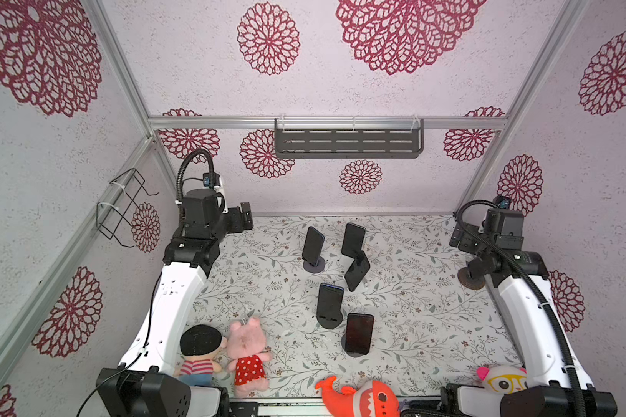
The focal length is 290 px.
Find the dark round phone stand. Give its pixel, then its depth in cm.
(355, 354), 84.6 cm
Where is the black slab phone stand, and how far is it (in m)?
(328, 316), 0.889 m
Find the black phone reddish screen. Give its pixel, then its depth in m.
(358, 335), 0.795 m
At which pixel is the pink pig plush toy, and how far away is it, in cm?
(246, 338), 81.7 cm
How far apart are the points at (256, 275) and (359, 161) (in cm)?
57.9
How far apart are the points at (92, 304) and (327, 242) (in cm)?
76.6
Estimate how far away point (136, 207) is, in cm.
84.4
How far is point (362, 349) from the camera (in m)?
0.851
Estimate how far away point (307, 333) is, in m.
0.906
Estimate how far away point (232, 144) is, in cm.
102.5
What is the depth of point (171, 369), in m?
0.429
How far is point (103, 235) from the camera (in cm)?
71.0
